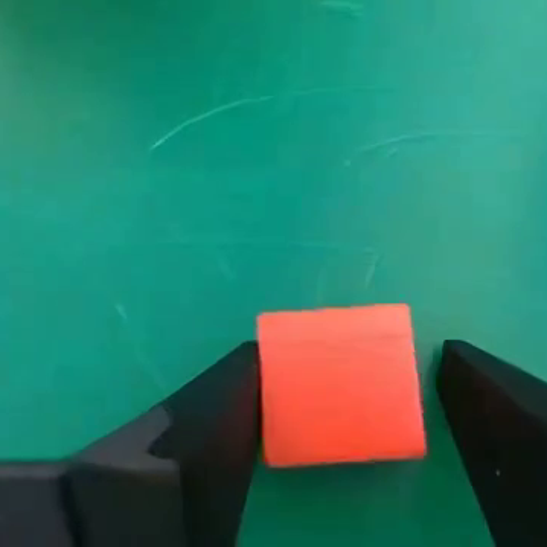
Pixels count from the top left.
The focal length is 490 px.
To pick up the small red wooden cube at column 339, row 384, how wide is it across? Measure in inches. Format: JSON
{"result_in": 1.2}
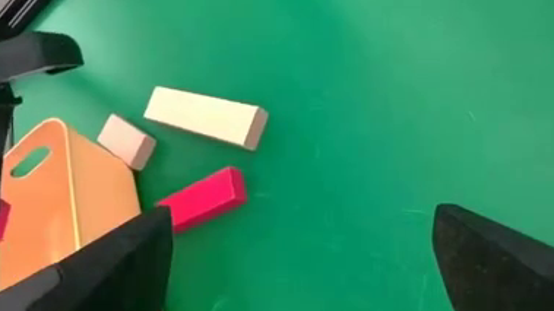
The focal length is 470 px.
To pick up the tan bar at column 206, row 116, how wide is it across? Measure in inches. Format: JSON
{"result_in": 1.2}
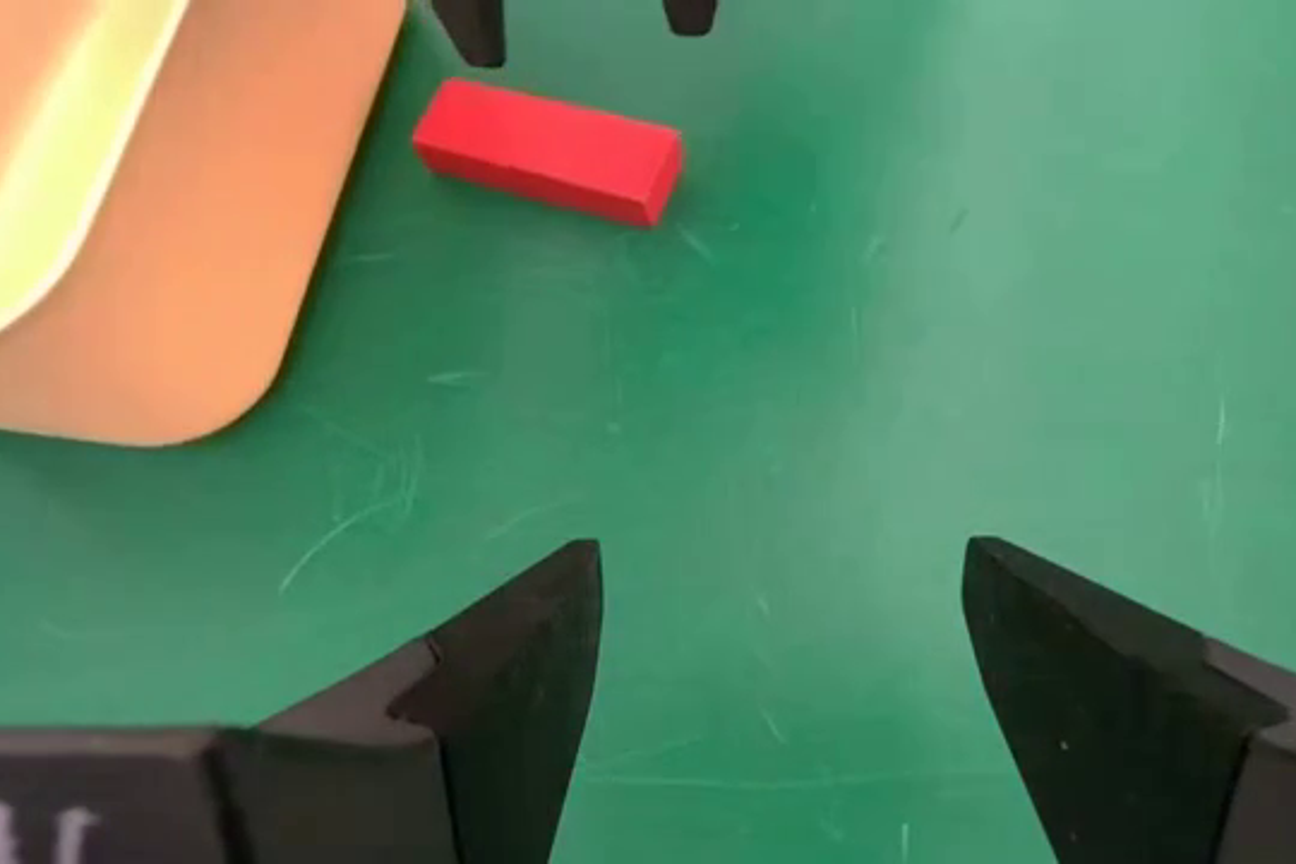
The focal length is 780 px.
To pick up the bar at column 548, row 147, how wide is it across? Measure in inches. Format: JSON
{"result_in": 1.1}
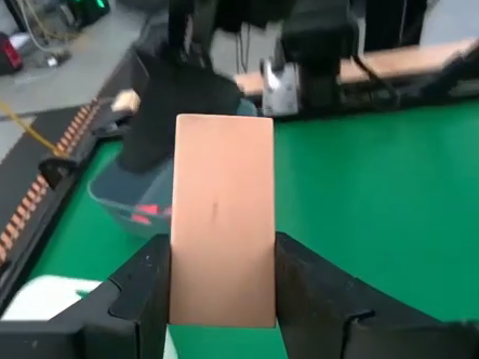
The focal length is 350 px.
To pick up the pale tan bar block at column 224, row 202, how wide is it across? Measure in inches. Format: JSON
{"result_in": 1.1}
